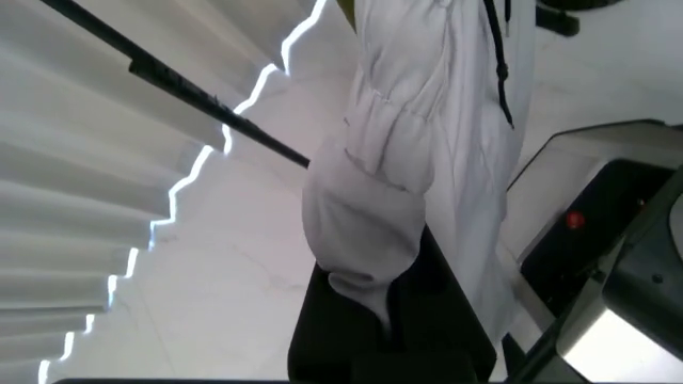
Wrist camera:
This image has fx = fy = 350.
Guess how far point (307, 104) is from the lens.

Around 51.2 inches.

Is it the case that point (550, 200) is closer to the camera than point (40, 270)? Return a boolean.

true

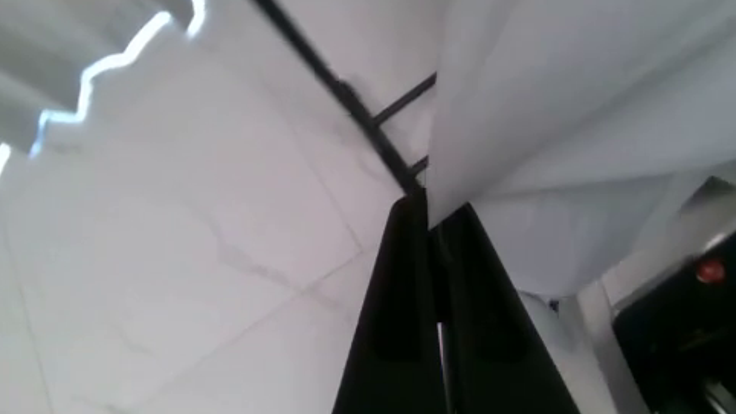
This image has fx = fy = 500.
Guess how far point (588, 310) is from the lens.

Around 24.2 inches.

Is it the case that point (184, 19) is closer to the camera than point (260, 315)? Return a boolean.

false

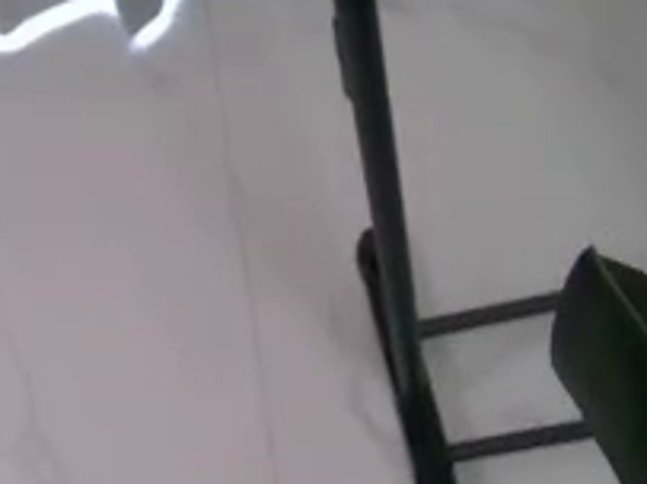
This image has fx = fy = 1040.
Guess how far point (514, 396) is from the lens.

Around 42.8 inches.

Is it the case that point (151, 154) is closer to the camera than point (364, 39)? Return a boolean.

false

